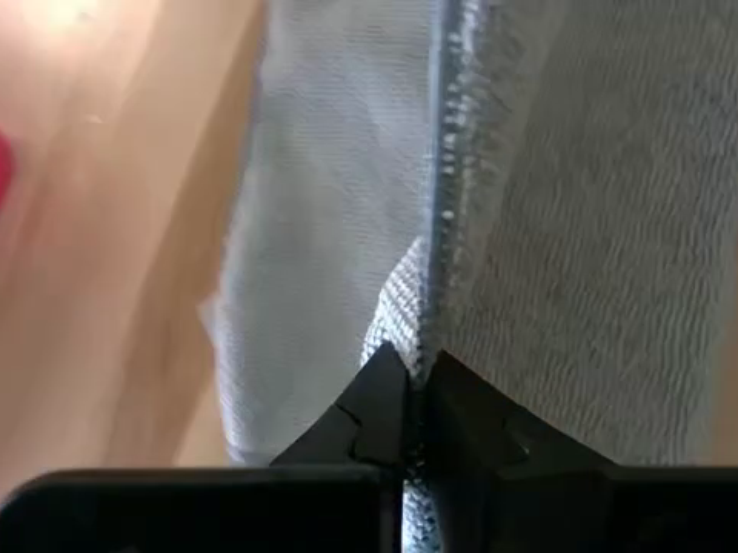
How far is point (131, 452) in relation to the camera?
7.97 inches

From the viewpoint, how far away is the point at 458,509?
0.071m

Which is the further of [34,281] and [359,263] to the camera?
[34,281]

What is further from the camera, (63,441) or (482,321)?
(63,441)

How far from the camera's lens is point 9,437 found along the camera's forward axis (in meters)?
0.220

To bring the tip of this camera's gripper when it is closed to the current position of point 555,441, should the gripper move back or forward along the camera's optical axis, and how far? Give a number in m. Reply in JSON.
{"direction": "back", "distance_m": 0.046}

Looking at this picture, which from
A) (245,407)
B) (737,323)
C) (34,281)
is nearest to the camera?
(737,323)

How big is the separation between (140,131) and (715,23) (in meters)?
0.213

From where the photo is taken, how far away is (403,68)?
16.3 centimetres

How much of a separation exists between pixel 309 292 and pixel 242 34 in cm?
10.6

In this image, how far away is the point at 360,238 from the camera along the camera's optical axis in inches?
6.54

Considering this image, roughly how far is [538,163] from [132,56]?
17.7 cm

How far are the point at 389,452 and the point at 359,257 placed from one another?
10.9 cm

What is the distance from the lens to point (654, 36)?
0.496 ft

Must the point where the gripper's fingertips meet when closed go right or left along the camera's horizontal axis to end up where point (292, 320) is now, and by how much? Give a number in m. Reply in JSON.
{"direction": "left", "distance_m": 0.037}

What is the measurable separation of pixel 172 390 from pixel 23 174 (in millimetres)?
121

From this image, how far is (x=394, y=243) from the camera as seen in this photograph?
0.162 meters

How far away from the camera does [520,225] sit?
0.508 ft

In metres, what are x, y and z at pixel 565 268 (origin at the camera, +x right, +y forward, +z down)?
(0.061, 0.155, -0.003)

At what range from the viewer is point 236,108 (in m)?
0.195

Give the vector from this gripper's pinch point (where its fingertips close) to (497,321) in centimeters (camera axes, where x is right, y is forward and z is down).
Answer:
(2.9, 4.5, -0.6)

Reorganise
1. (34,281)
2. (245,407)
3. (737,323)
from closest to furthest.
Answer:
(737,323) → (245,407) → (34,281)

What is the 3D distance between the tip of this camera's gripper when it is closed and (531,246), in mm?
67

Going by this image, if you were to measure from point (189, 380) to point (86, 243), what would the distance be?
0.258 ft

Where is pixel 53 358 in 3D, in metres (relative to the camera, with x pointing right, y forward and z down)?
(-0.138, 0.216, 0.036)

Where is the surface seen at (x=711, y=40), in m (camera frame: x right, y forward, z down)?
(0.104, 0.149, -0.072)

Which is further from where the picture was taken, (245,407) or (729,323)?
(245,407)
